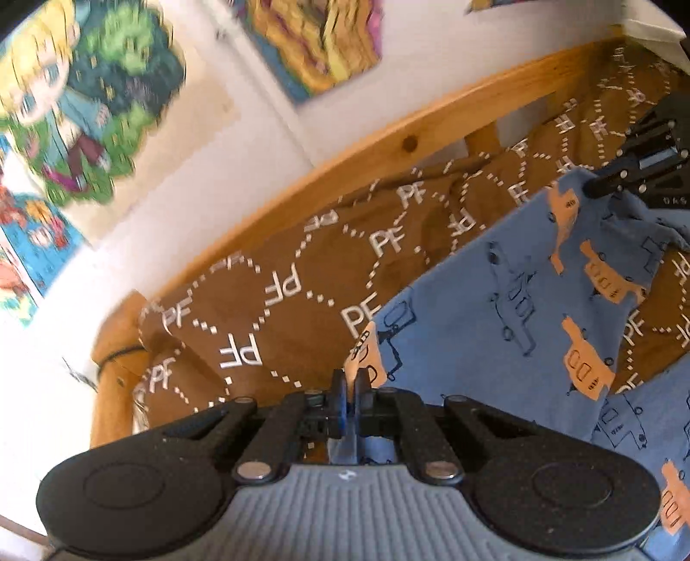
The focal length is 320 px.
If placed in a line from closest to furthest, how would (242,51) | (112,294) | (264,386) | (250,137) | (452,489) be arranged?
(452,489)
(264,386)
(242,51)
(250,137)
(112,294)

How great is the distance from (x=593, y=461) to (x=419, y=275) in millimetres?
246

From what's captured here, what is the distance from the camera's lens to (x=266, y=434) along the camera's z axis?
72 millimetres

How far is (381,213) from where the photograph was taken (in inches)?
12.27

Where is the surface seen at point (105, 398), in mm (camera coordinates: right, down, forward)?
(-294, 119, 286)

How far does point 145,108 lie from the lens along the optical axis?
0.27 meters

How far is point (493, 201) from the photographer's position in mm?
334

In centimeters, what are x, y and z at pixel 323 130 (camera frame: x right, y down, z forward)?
(-3.4, -21.8, 37.0)

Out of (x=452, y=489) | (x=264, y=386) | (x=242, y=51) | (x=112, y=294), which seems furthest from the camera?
(x=112, y=294)

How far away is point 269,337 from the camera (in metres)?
0.25

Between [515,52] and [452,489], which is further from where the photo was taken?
[515,52]

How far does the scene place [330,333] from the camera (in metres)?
0.26

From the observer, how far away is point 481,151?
0.37m

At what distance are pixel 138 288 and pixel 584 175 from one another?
56.9 centimetres

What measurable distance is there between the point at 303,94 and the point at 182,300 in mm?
278

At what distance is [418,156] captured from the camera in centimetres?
35.9

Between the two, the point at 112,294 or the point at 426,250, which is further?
the point at 112,294

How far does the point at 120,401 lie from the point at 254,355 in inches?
9.06

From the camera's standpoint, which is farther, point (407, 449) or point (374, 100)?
point (374, 100)

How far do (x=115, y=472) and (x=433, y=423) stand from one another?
0.08 metres

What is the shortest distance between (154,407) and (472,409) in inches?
9.85

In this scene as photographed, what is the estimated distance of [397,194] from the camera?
32.6 centimetres

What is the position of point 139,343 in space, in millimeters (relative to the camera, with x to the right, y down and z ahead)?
(-261, 55, 332)
